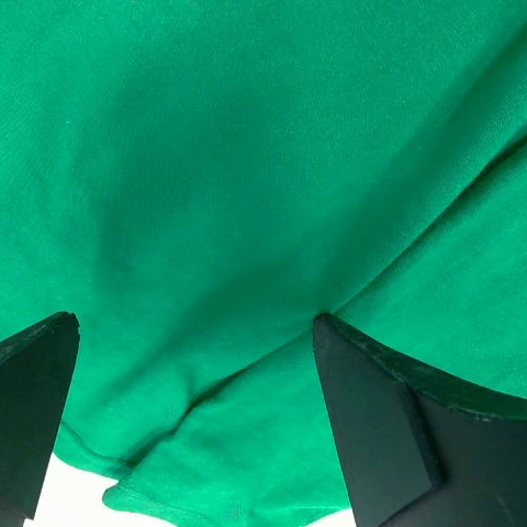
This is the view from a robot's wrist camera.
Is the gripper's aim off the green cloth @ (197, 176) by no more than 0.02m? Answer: No
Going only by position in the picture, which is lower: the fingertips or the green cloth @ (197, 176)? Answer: The fingertips
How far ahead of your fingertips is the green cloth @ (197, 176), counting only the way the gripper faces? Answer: 3.0cm
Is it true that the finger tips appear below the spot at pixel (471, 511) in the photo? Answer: No
